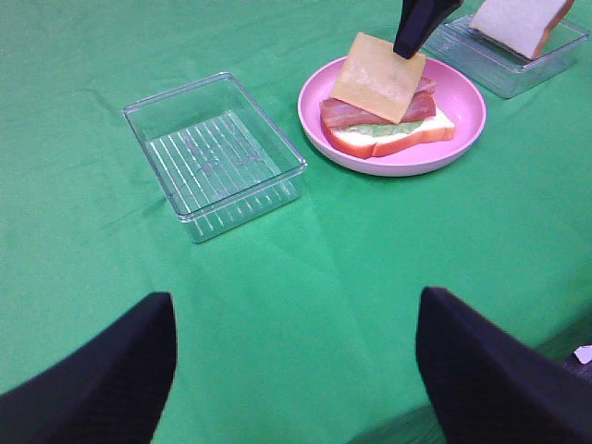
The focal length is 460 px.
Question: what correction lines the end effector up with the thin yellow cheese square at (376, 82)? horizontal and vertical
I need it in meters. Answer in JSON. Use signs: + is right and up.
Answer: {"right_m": 0.099, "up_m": 0.015}

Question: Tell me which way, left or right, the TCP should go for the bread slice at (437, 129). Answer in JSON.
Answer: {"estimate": "right"}

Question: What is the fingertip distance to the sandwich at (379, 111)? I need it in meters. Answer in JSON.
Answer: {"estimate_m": 0.421}

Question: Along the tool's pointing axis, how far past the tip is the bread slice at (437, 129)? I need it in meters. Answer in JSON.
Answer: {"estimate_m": 0.398}

